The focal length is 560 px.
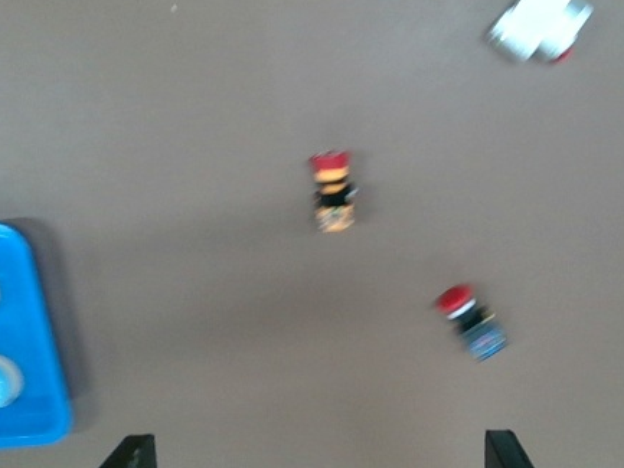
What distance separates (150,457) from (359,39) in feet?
1.590

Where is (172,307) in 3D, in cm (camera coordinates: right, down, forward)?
(-15.6, 8.3, 63.9)

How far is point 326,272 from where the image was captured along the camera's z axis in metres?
0.609

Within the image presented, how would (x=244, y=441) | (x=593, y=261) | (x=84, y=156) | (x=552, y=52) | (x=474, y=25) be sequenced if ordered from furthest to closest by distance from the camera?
(x=244, y=441) > (x=84, y=156) > (x=593, y=261) > (x=474, y=25) > (x=552, y=52)

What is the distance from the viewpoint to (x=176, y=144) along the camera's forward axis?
1.960 ft

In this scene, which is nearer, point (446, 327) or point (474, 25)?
point (474, 25)

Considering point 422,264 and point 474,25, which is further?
point 422,264

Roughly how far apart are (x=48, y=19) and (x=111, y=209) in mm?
201

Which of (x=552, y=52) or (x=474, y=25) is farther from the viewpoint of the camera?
(x=474, y=25)

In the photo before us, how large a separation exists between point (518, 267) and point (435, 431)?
0.215 m

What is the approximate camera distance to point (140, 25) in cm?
57.5

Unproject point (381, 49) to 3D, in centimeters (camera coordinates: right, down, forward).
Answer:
(6.9, -18.3, 55.1)

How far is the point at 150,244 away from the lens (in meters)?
0.626

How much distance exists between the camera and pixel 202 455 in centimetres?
67.8

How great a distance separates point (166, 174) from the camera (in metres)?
0.606

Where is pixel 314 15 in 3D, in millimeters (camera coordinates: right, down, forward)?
(4, -216, 552)

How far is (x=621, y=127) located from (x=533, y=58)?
0.114m

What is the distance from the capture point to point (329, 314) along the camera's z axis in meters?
0.619

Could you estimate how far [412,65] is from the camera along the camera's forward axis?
1.806 feet

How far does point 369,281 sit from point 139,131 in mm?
290

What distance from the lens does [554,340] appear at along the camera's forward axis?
59.4cm

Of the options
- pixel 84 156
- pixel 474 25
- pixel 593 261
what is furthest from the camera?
pixel 84 156

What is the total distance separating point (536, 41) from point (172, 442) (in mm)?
597
